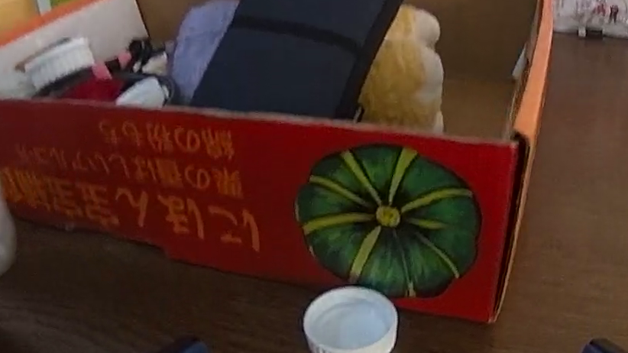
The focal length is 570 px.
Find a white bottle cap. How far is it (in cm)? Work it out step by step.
Position in the image: (349, 325)
Edge pixels: (304, 328), (396, 328)
Apparent size = 396 - 304 = 92 px
Real size: about 3.0 cm
Distance = focal length * real size / apparent size = 570 * 3.0 / 92 = 18.6 cm
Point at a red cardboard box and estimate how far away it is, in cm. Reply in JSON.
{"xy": [413, 214], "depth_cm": 17.0}
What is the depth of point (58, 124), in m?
0.190
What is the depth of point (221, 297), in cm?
20.3
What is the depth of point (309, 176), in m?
0.171
